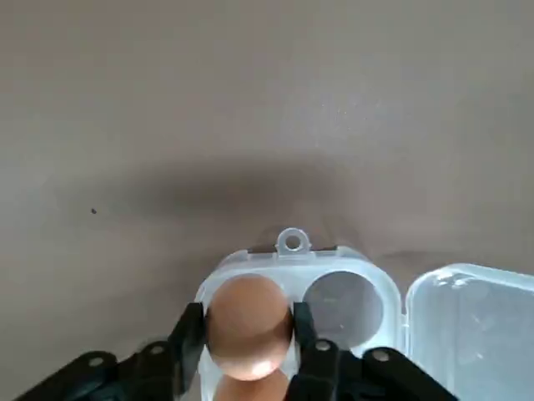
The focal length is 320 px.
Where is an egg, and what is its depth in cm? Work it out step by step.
Pixel: (249, 321)
Endpoints: (247, 275), (251, 379)
Apparent size = √((251 - 247)² + (379 - 275)²) = 104 px
True size ≈ 4.2 cm
Depth = focal length × true size / apparent size = 320 × 4.2 / 104 = 12.9 cm
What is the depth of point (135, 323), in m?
0.189
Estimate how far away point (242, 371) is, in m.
0.130
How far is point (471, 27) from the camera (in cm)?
16.5
